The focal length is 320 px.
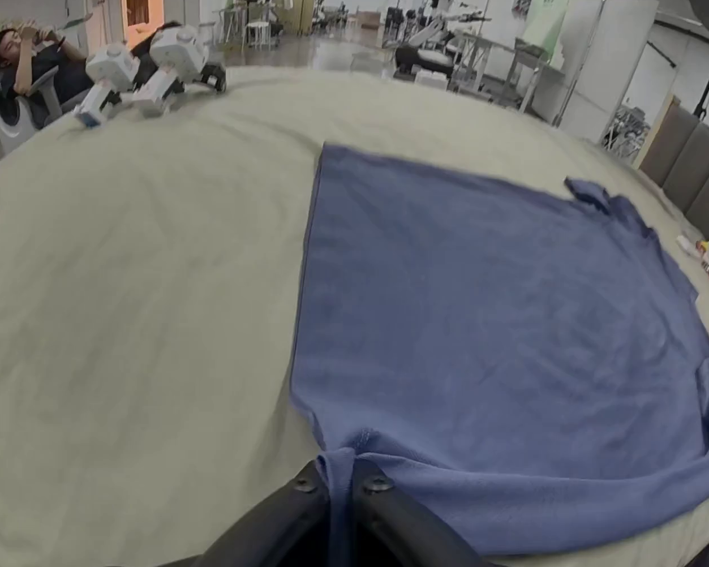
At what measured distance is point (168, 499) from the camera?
12.8 cm

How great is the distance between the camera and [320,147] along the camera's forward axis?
42.3 centimetres

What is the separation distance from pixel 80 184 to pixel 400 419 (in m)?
0.49

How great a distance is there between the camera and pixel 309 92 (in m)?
0.64

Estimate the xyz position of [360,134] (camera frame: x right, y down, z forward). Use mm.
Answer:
(10, -234, 473)

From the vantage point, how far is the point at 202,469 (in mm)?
144

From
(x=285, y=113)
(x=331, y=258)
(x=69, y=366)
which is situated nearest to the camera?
(x=69, y=366)

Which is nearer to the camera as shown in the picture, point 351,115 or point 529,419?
point 529,419

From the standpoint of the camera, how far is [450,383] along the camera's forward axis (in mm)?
206

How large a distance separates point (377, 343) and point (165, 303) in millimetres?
161

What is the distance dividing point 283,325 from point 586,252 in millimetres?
399

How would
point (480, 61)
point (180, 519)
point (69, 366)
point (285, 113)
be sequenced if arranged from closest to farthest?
1. point (180, 519)
2. point (69, 366)
3. point (285, 113)
4. point (480, 61)

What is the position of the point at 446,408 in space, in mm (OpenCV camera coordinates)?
(61, 80, 193)

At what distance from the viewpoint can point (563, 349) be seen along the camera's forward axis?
0.792 ft

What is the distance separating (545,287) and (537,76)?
4.20 metres

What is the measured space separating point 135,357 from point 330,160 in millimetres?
316

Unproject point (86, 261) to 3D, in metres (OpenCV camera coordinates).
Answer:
(-0.251, -0.030, 0.234)

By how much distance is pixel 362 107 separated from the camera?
58.7 centimetres

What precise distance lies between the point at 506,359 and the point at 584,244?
0.28 metres

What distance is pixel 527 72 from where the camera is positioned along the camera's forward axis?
3.38m

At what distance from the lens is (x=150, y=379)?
174 millimetres

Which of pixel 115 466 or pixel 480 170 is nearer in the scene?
pixel 115 466
